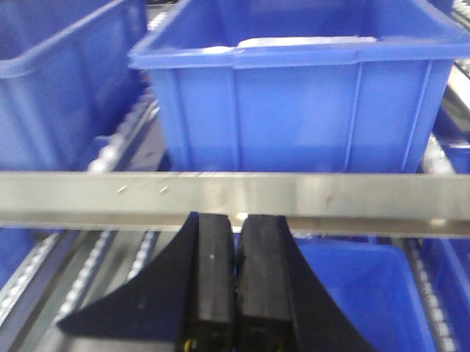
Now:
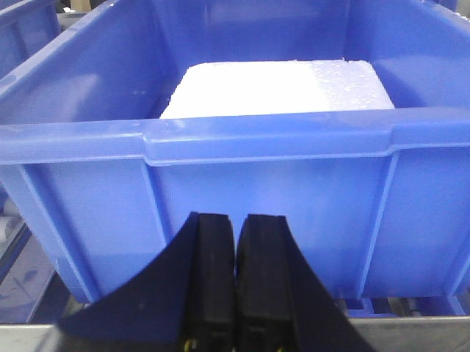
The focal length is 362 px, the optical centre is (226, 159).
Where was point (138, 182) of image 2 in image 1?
[225, 84]
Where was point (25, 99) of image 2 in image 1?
[160, 44]
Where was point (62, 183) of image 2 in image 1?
[185, 84]
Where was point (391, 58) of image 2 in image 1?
[389, 34]
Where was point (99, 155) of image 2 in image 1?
[210, 63]
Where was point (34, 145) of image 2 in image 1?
[180, 57]
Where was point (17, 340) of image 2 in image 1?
[147, 182]
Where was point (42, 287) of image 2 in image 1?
[158, 159]
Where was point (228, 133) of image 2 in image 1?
[275, 51]
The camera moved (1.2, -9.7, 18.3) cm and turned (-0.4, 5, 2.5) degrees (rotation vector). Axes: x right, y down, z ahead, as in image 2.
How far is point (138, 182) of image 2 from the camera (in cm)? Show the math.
In image 1: (225, 84)
Lens distortion: small
Without the rotation = (225, 84) rotated by (0.4, -5, -2.5) degrees = (190, 82)
Parallax in y = 82 − 182 = -100 px
Pixels from centre = 82 − 159 = -77 px
Depth = (focal length × move down − pixels from centre × move ahead) ÷ parallax = (362 × (-9.7) − (-77) × 18.3) ÷ (-100) = (-3511.4 − (-1409.1)) ÷ (-100) = -2102.3 ÷ (-100) = 21.0 cm
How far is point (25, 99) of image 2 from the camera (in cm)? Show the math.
In image 1: (160, 44)
Lens distortion: small
Without the rotation = (160, 44) rotated by (0.4, -5, -2.5) degrees = (121, 43)
Parallax in x = 121 − 25 = 96 px
Pixels from centre = 121 − 226 = -105 px
Depth = (focal length × move right − pixels from centre × move ahead) ÷ parallax = (362 × 1.2 − (-105) × 18.3) ÷ 96 = (434.4 − (-1921.5)) ÷ 96 = 2355.9 ÷ 96 = 24.5 cm
